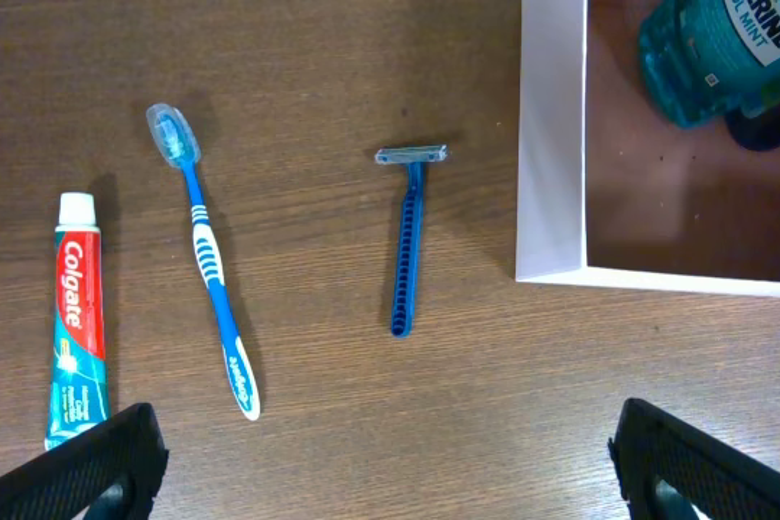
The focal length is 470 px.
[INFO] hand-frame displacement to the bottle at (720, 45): Right 17.4 cm / up 6.7 cm / forward 20.1 cm
